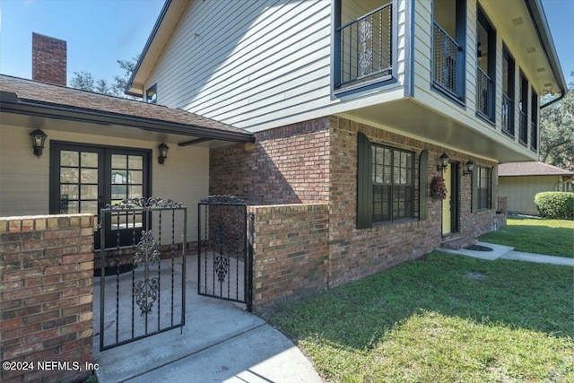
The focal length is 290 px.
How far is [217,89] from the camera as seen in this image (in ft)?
25.3

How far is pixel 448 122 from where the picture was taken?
210 inches

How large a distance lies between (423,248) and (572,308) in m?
3.13

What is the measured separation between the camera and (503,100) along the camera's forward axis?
8.30m

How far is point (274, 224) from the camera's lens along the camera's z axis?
398 cm

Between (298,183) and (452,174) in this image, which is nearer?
(298,183)

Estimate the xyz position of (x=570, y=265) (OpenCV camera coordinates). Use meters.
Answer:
(6.21, 1.63, 6.30)

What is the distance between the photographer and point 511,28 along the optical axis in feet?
24.6

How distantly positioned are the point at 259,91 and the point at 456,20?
13.4 feet

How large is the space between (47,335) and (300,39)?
534cm

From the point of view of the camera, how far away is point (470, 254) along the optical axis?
725 cm

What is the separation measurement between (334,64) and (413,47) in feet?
3.99

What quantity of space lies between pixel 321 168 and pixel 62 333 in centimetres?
378

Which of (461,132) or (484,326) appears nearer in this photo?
(484,326)

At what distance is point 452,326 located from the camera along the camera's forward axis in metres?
3.52

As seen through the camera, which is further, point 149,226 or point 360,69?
point 149,226

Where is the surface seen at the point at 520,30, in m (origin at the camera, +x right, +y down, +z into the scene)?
(6.17, -4.24, 7.60)

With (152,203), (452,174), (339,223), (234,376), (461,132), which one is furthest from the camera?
(452,174)

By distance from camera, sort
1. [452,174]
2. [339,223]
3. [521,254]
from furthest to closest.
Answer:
[452,174] → [521,254] → [339,223]

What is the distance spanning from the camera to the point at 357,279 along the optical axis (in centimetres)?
528

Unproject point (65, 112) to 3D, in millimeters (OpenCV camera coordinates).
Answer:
(-3219, -1144, 4172)

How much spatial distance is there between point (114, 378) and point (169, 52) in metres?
10.8

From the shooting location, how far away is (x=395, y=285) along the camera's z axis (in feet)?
16.3
